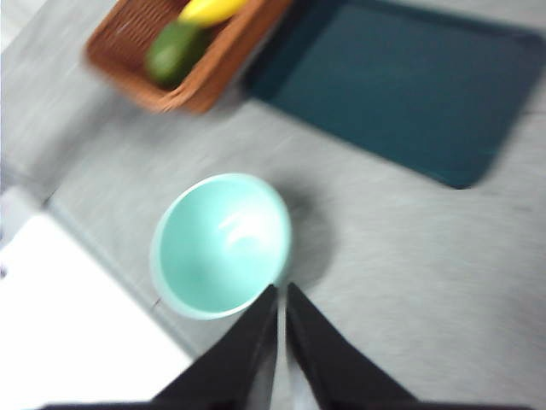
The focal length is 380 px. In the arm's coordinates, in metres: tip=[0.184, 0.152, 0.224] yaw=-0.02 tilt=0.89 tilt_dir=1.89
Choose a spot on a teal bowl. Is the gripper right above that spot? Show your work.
Teal bowl: pixel (221, 244)
Where the gripper would land: (380, 351)
Gap right in the image: about -0.139 m
Gap up in the image: about 0.098 m
Image right, in the arm's axes = (cos(yaw), sin(yaw)) = (cos(-0.02), sin(-0.02)) = (1.000, -0.020)
Image up, in the arm's axes = (-sin(yaw), cos(yaw)) = (0.020, 1.000)
Move = gap right * image right + gap up * image up = -0.139 * (1.000, -0.020) + 0.098 * (0.020, 1.000) = (-0.137, 0.101) m
Goal = tip + move = (0.184, 0.152) + (-0.137, 0.101) = (0.047, 0.253) m
Length of the move = sqrt((-0.137)^2 + 0.101^2) = 0.170 m
Lined up (within 0.02 m)? 0.170 >= 0.02, so no
